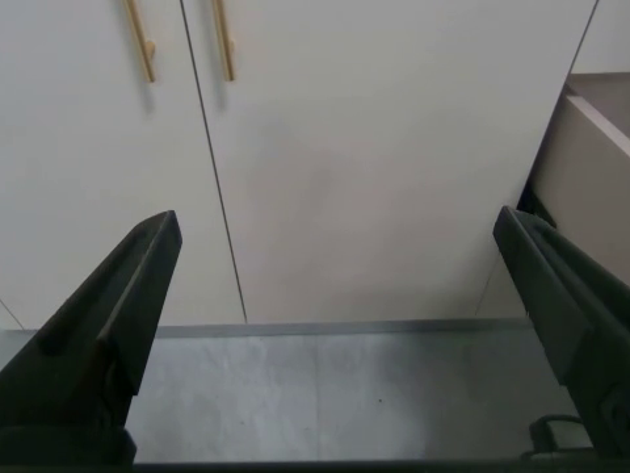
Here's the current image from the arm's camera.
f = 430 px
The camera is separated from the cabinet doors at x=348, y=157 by 522 mm.
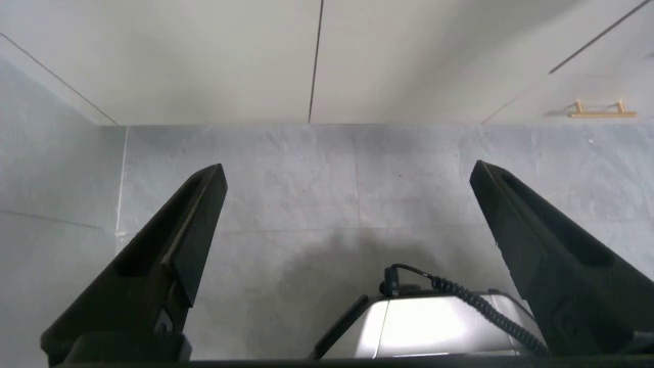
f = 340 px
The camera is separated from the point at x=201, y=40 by 446 mm.
